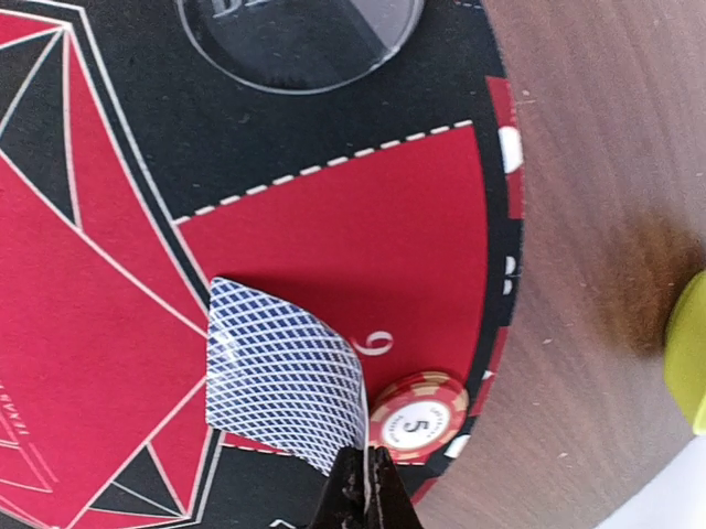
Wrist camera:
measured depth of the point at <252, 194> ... 4 in
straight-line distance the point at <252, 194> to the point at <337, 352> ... 2 in
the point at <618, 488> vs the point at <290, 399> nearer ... The point at <290, 399>
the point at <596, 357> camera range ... 6 in
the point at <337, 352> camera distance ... 4 in
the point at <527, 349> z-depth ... 6 in
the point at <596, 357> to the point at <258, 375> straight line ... 6 in
